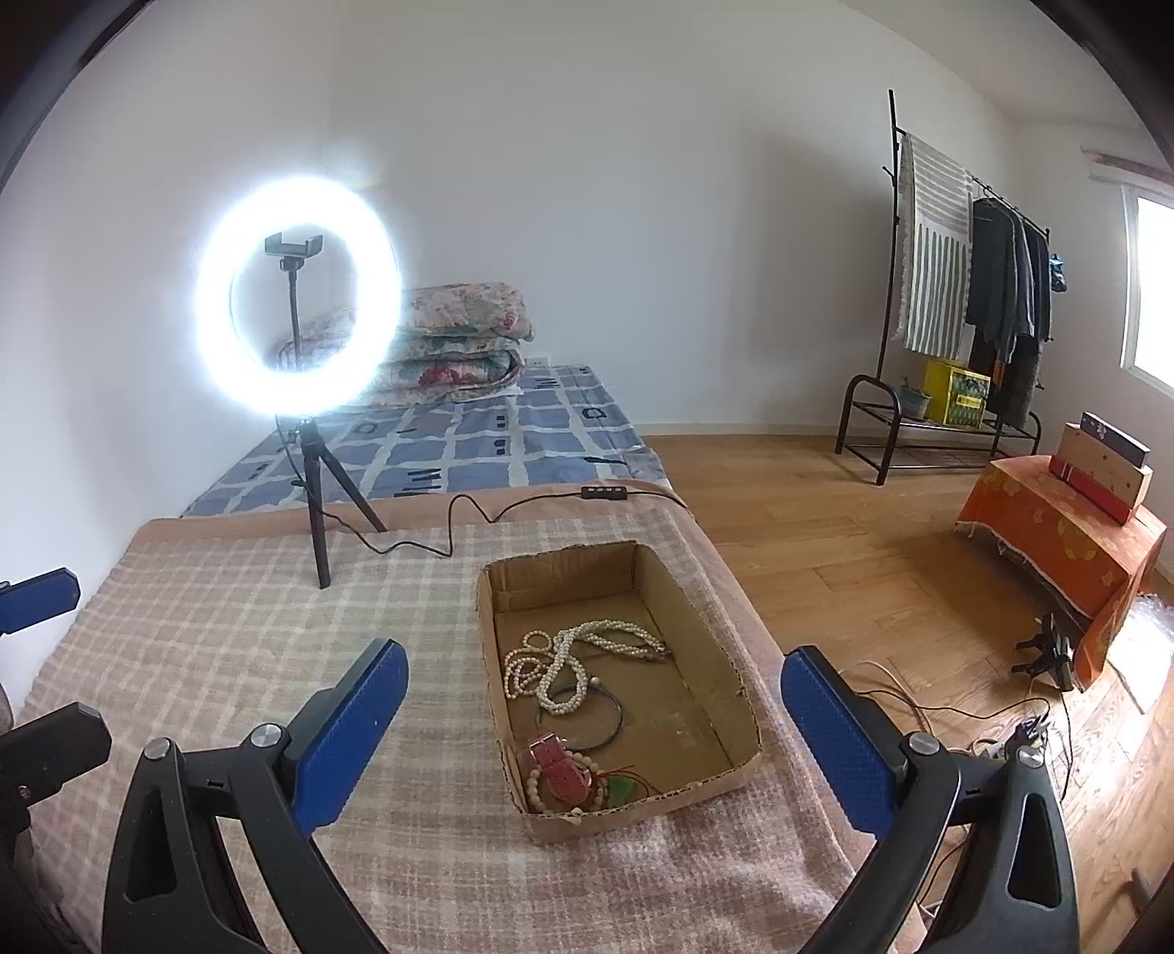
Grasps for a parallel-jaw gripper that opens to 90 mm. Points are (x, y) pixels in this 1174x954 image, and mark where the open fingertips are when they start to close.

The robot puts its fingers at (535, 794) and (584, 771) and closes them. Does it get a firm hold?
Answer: Yes

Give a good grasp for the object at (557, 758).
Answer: [[532, 797], [586, 768]]

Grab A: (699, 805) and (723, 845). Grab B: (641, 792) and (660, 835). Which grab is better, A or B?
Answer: B

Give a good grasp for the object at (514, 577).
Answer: [[469, 670], [511, 658]]

